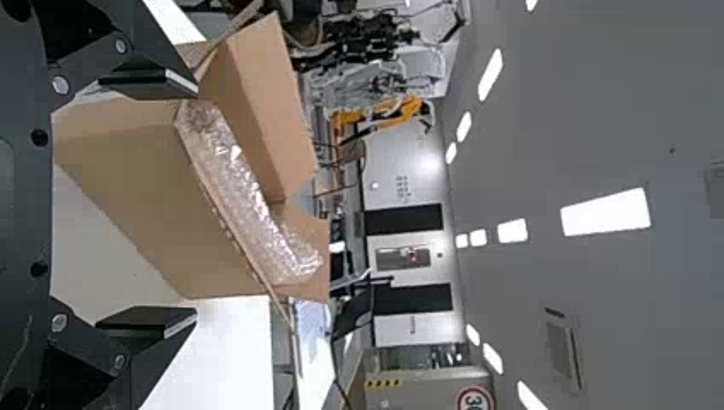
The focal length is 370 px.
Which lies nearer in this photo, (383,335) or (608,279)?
(608,279)

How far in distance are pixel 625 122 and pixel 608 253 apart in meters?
1.047

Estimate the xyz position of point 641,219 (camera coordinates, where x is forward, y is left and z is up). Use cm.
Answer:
(252.7, -192.1, -11.3)

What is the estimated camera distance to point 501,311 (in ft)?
20.361

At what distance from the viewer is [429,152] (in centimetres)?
854.2

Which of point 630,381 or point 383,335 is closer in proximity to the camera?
point 630,381

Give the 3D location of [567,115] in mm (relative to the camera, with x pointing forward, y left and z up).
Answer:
(3402, -1899, 815)

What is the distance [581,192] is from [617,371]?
1.508 meters

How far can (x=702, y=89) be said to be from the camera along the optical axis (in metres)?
1.952

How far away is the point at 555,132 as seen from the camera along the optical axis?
3656 mm

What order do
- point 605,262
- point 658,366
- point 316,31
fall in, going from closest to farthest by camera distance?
point 316,31
point 658,366
point 605,262

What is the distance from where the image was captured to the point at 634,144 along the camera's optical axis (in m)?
2.528

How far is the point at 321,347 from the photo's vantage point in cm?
149.7

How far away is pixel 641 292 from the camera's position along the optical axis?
260.0 cm

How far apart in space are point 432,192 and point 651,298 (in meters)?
6.160

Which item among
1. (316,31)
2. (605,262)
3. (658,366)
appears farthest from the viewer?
(605,262)

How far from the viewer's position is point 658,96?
226.7 cm

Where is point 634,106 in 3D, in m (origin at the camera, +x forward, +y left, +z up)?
(2.495, -1.851, 0.658)

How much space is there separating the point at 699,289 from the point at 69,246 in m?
2.842

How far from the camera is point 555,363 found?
411.0cm

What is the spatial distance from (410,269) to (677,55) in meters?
7.309

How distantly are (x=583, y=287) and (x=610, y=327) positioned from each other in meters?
0.445
